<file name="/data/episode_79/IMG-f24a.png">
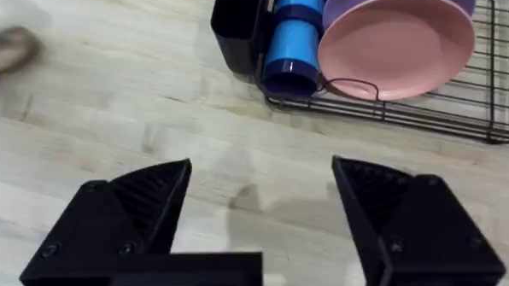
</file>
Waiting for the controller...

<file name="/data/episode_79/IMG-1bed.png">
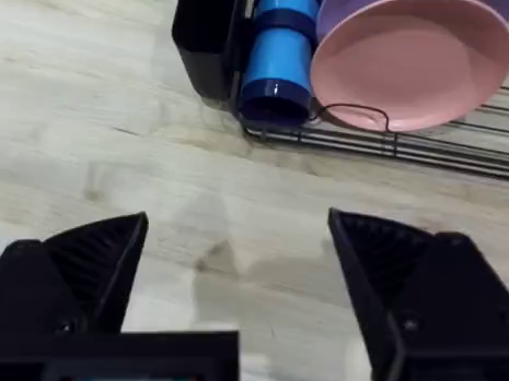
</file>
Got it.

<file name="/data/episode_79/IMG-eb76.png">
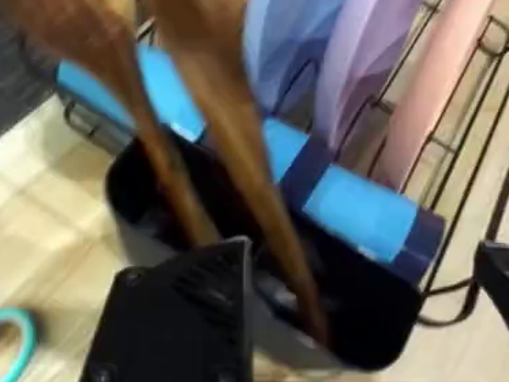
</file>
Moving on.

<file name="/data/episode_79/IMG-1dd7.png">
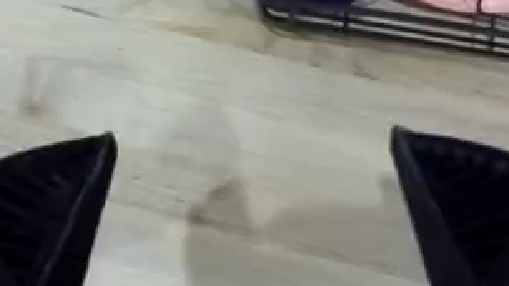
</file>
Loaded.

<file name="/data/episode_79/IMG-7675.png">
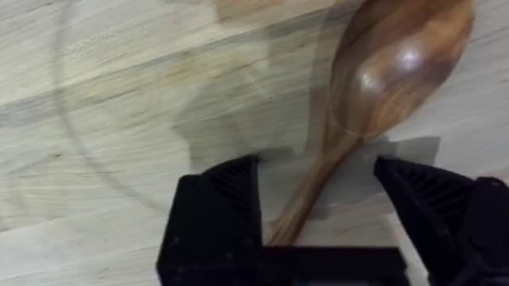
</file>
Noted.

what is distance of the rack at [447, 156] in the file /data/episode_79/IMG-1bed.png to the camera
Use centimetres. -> 48.2
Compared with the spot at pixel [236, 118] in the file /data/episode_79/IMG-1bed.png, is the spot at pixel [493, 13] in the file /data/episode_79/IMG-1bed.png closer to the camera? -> yes
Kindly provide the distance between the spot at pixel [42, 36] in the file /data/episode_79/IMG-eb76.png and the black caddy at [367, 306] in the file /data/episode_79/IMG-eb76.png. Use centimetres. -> 20.1
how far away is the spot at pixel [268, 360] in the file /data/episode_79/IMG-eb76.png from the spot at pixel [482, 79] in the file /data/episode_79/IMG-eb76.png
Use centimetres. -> 35.9
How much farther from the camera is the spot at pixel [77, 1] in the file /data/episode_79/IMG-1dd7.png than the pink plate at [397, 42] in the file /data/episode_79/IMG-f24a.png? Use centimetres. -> 8.9
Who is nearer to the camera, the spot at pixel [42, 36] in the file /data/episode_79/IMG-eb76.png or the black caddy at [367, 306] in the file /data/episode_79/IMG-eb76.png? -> spot at pixel [42, 36] in the file /data/episode_79/IMG-eb76.png
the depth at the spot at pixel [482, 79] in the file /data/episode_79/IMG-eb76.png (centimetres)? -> 50.3
